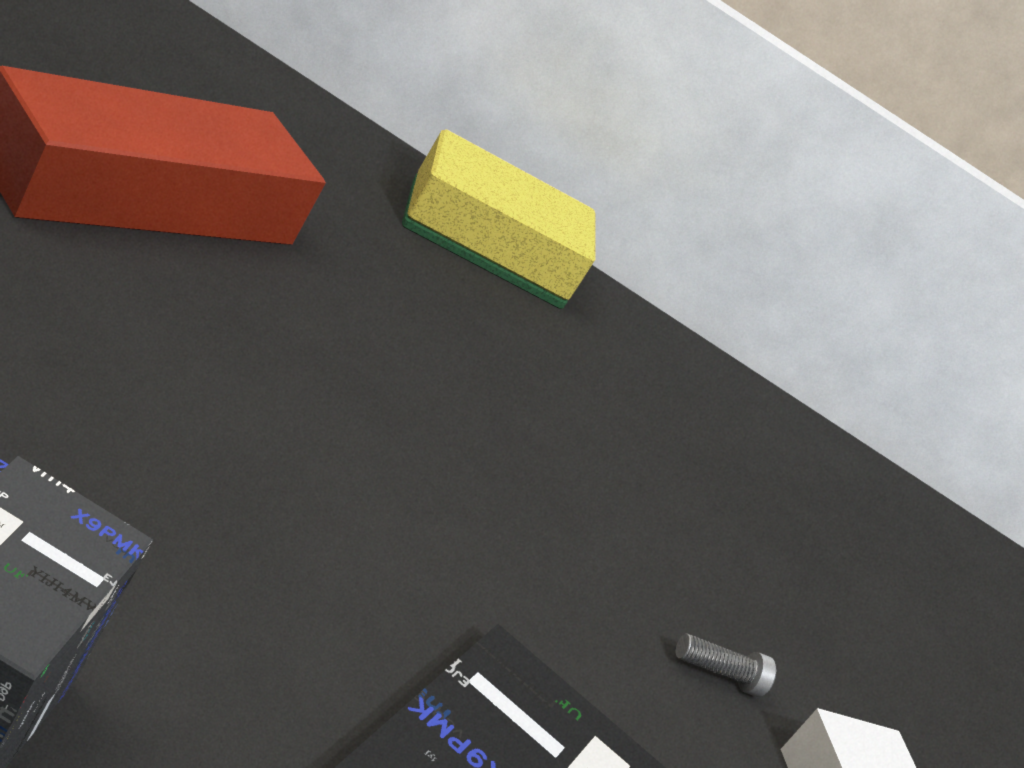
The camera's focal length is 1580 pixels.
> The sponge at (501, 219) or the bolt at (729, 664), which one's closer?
The bolt
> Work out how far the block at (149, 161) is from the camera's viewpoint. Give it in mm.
Approx. 714 millimetres
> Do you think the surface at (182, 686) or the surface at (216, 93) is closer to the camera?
The surface at (182, 686)
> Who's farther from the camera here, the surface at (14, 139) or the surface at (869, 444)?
The surface at (869, 444)
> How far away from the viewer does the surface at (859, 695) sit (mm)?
Approx. 748 millimetres
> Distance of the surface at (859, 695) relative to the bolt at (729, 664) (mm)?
Approx. 96 millimetres
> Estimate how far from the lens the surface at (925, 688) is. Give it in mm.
Approx. 785 millimetres
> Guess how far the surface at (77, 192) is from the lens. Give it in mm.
Approx. 704 millimetres
